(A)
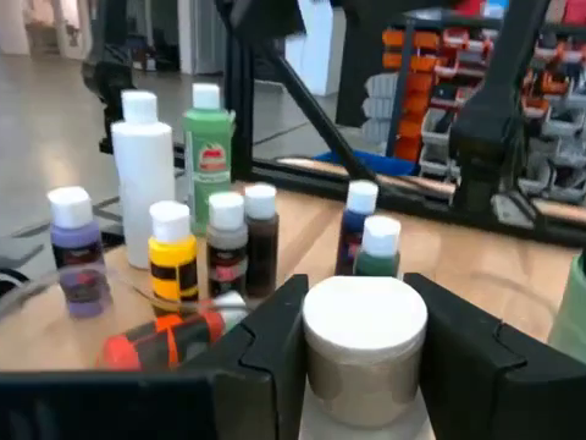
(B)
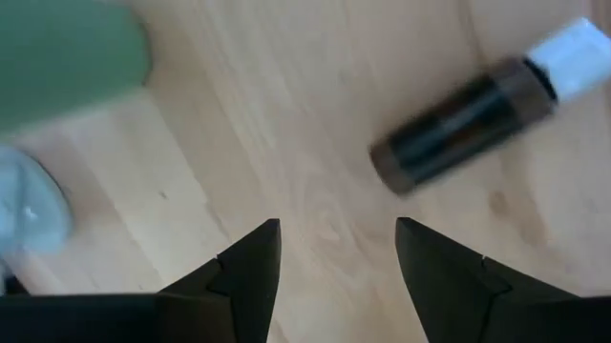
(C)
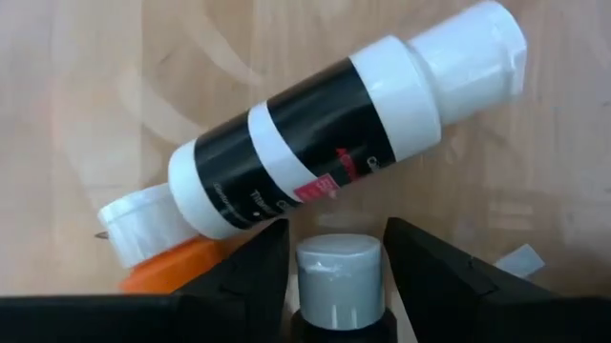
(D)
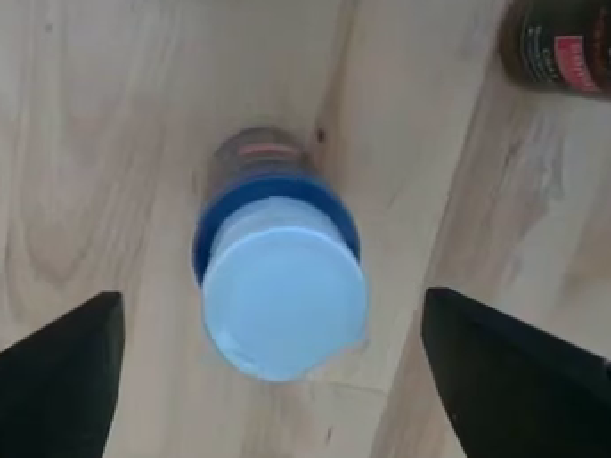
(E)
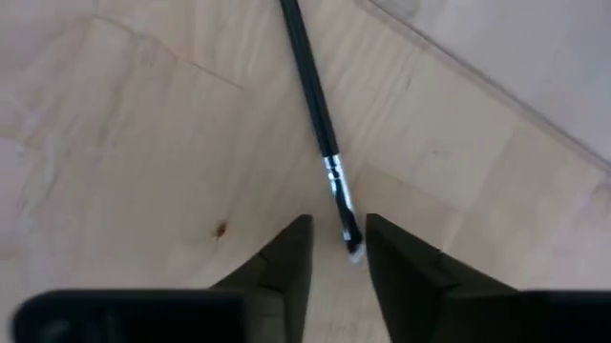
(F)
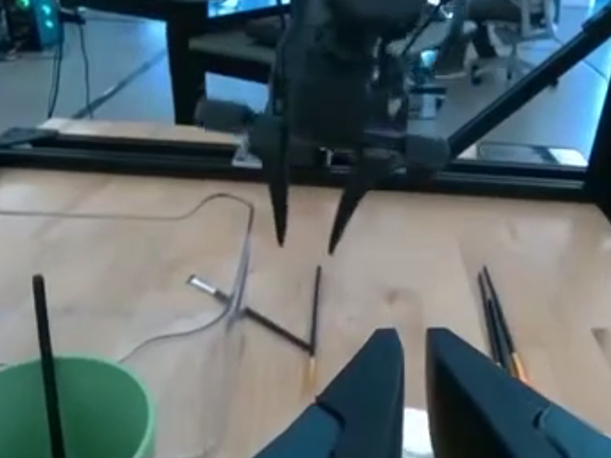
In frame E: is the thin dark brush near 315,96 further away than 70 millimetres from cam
yes

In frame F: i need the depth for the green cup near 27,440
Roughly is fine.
249 millimetres

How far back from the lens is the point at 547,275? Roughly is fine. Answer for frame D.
196 millimetres

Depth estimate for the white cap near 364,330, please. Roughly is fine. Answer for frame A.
83 millimetres

